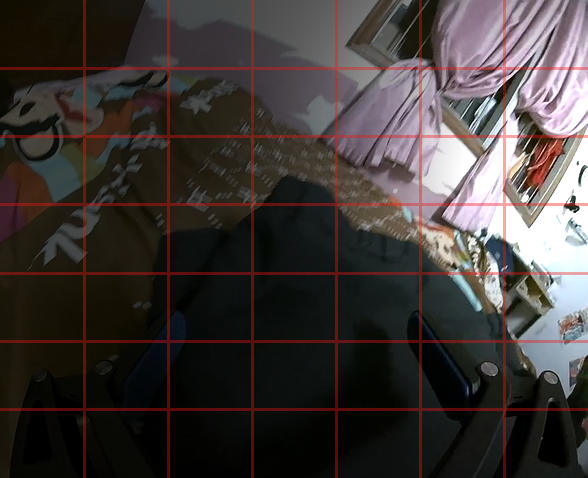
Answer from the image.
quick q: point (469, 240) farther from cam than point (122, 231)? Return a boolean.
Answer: True
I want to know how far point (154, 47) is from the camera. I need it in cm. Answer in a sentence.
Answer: It's about 75.3 cm away.
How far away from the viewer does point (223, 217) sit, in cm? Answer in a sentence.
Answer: It's about 30.4 cm away.
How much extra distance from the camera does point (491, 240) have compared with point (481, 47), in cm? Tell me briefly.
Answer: Close to 62.2 cm.
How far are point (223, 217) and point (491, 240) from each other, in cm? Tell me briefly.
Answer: Around 166.3 cm.
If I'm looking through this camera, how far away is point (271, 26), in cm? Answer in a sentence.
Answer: The depth is 76.1 cm.
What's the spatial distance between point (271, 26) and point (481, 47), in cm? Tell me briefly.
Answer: Just about 91.1 cm.
